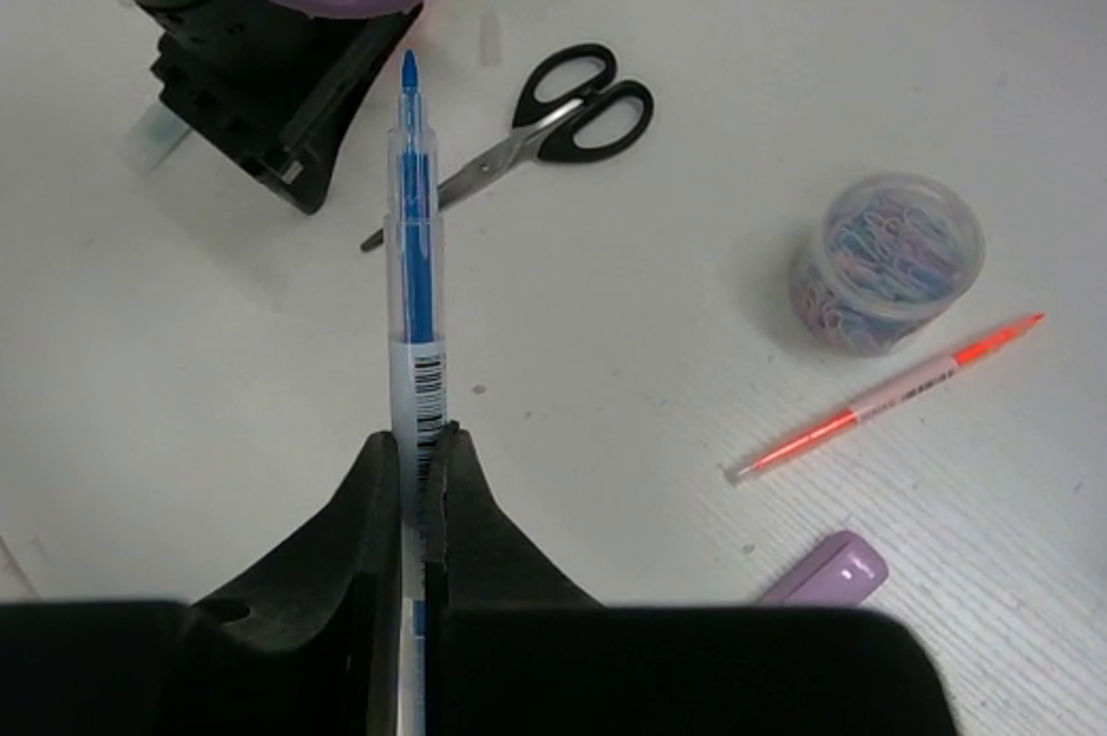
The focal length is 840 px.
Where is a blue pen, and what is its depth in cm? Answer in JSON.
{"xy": [415, 218], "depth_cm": 13.3}
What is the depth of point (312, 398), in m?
0.383
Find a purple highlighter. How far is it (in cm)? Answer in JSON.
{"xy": [843, 569], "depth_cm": 31.2}
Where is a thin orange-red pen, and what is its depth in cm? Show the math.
Location: (947, 366)
Edges: (728, 477), (1045, 315)
Span in the image = sqrt((1045 - 728)^2 + (477 - 315)^2) = 356 px
Real span: about 15.0 cm
Distance = focal length * real span / span in the image = 840 * 15.0 / 356 = 35.4 cm
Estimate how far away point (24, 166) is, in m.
0.454
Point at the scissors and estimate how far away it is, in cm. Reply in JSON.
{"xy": [547, 125], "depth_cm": 40.9}
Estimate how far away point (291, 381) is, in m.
0.387
